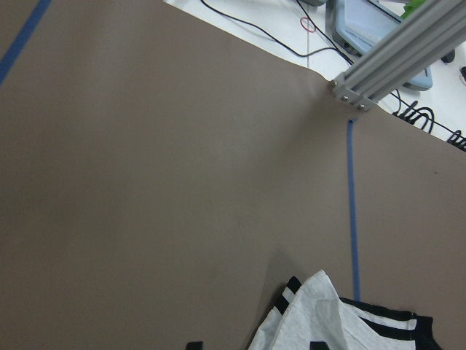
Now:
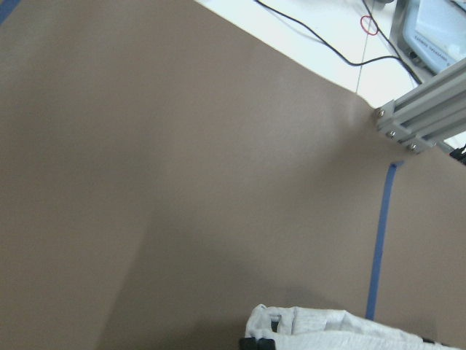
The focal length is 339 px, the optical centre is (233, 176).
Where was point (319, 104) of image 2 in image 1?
[286, 80]
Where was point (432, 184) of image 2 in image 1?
[382, 134]
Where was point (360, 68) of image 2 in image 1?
[307, 58]
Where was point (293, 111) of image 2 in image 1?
[268, 86]
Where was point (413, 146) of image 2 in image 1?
[362, 105]
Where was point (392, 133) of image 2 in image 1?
[346, 97]
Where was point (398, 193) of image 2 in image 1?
[358, 142]
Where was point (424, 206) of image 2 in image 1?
[378, 151]
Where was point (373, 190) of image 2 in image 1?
[339, 142]
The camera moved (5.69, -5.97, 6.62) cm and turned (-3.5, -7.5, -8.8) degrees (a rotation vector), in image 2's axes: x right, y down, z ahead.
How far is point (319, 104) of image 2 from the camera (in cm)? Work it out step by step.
Same point in image 1: (286, 80)
Lens distortion: small
Without the rotation = (286, 80) rotated by (3.5, 7.5, 8.8) degrees = (351, 67)
Shift in y = 67 - 104 = -37 px
Pixels from centre = 67 - 176 = -109 px
Depth = (focal length * move down - pixels from centre * move ahead) / shift = (339 * (-5.97) - (-109) * 6.62) / (-37) = (-2023.83 - (-721.58)) / (-37) = -1302.25 / (-37) = 35.2 cm
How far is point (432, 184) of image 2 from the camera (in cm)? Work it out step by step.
Same point in image 1: (382, 134)
Lens distortion: small
Without the rotation = (382, 134) rotated by (3.5, 7.5, 8.8) degrees = (447, 138)
Shift in y = 138 - 184 = -46 px
Pixels from centre = 138 - 176 = -38 px
Depth = (focal length * move down - pixels from centre * move ahead) / shift = (339 * (-5.97) - (-38) * 6.62) / (-46) = (-2023.83 - (-251.56)) / (-46) = -1772.27 / (-46) = 38.5 cm
